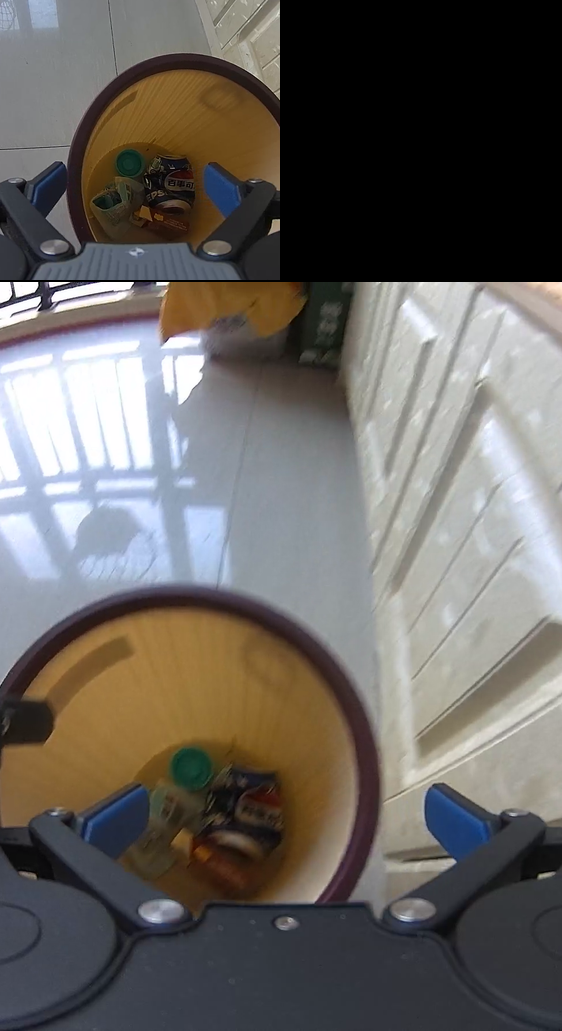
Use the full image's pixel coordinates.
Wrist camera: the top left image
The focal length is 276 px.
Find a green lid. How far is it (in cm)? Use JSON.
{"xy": [130, 163], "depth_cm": 46.9}
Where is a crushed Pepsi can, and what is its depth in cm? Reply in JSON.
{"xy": [169, 183], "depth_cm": 45.1}
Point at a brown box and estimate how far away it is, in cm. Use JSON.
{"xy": [169, 222], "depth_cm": 40.8}
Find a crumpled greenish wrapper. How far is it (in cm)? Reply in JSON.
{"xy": [114, 207], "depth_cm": 38.4}
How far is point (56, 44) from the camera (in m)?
0.543
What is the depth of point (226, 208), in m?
0.110
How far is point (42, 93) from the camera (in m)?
0.497
